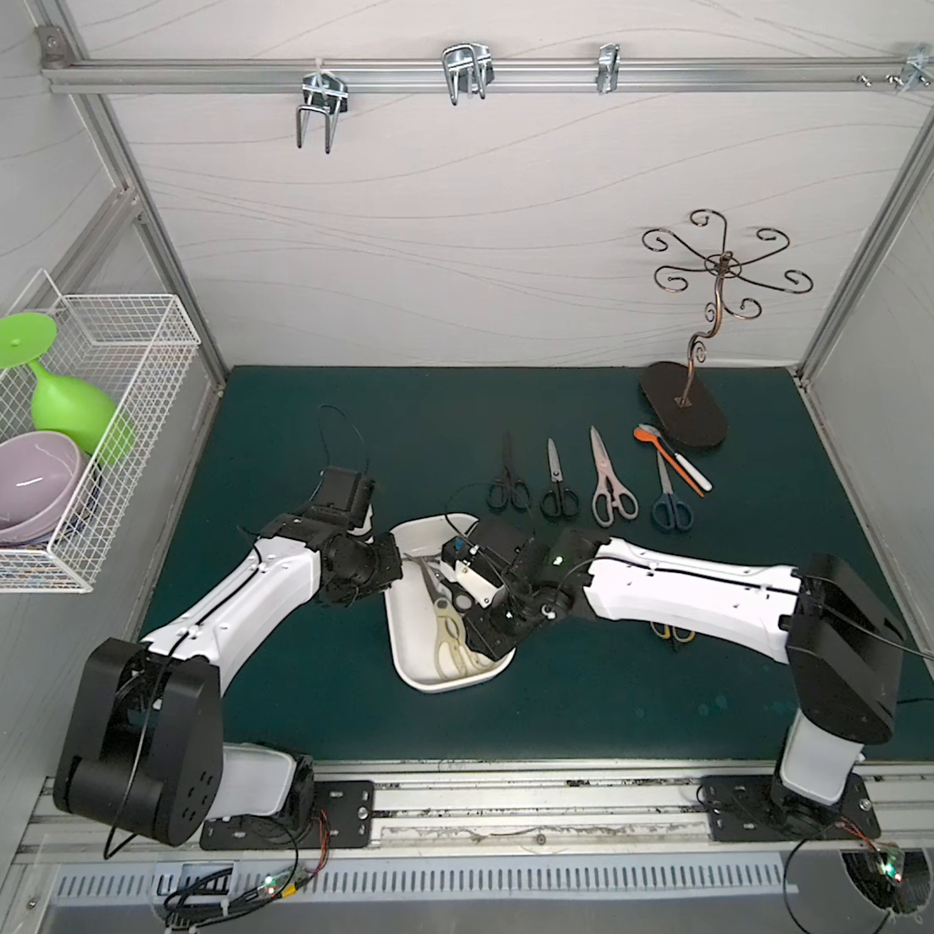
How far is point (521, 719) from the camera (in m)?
0.835
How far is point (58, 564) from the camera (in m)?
0.558
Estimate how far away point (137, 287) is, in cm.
98.7
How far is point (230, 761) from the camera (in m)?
0.528
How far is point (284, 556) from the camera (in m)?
0.589
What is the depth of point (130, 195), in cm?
93.3
